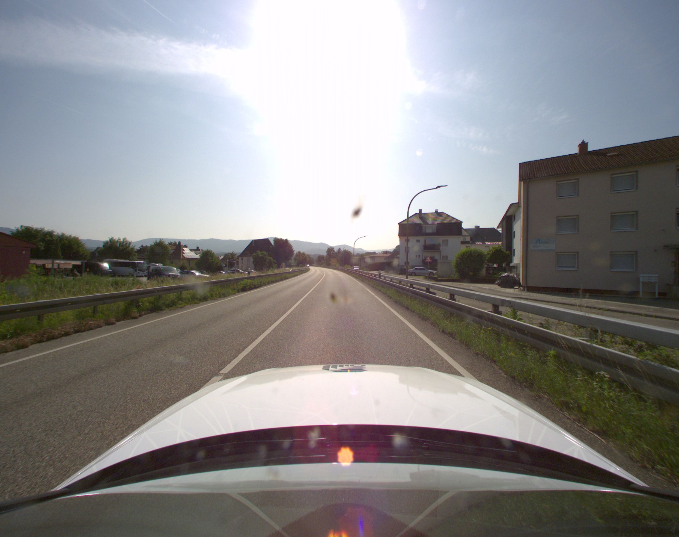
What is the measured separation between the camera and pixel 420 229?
2164 inches

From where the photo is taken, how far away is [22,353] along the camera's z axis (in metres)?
4.98

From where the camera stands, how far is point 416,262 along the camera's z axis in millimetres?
55130

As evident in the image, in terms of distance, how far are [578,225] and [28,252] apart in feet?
143

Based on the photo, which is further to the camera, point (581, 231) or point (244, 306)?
point (581, 231)

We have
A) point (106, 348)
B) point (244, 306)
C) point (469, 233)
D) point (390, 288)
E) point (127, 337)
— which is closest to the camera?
point (106, 348)

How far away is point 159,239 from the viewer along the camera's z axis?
200ft

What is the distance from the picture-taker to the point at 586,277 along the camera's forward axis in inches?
733

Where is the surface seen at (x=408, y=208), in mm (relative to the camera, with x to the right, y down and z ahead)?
(4184, -3592, 16024)

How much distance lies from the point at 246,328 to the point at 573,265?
75.6ft

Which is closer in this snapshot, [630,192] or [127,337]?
[127,337]

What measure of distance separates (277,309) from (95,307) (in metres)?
5.14

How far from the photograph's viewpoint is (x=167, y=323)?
752cm

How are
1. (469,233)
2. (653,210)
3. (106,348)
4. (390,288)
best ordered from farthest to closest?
(469,233), (653,210), (390,288), (106,348)

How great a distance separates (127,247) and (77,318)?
6298 cm

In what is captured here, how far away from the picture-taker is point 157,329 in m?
6.83

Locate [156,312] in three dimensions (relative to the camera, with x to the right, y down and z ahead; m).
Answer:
(-6.32, 1.51, 9.21)

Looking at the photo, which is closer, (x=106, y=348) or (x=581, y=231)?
(x=106, y=348)

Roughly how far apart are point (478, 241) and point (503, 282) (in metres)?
54.3

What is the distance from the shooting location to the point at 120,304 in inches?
336

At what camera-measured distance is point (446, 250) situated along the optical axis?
5242 centimetres

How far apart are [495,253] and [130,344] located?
40.8 metres

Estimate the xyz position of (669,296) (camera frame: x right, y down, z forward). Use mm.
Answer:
(20417, 1686, 16367)
